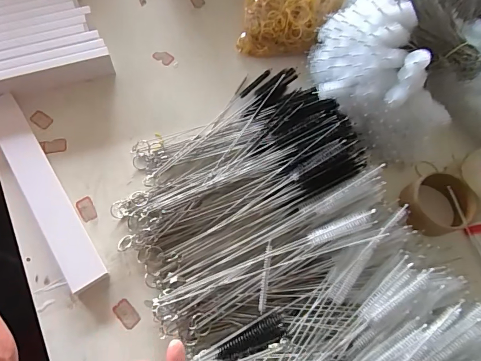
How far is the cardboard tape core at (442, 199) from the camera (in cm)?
52.1
